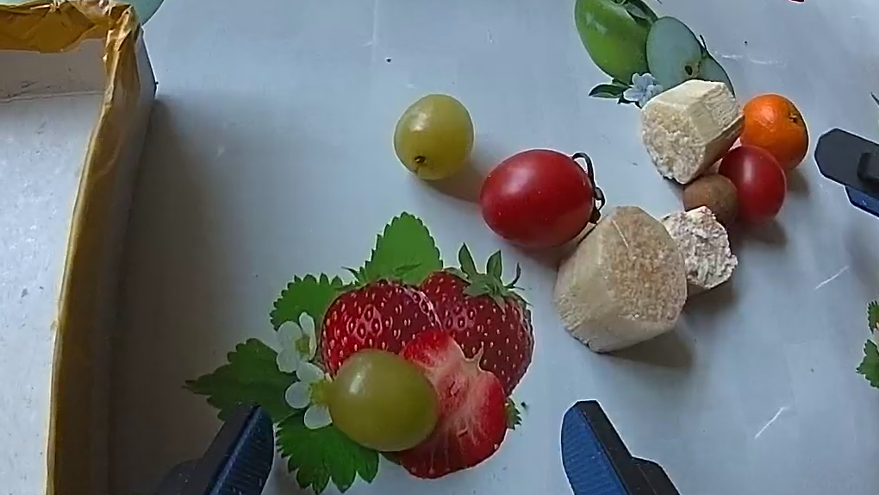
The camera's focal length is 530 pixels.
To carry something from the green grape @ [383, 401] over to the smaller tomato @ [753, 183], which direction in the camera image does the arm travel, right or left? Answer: Right.
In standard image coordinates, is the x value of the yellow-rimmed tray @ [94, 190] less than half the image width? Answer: Yes.
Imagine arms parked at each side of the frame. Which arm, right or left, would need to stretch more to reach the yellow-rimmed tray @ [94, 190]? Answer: Right.
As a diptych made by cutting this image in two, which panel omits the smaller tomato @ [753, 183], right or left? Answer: Left.
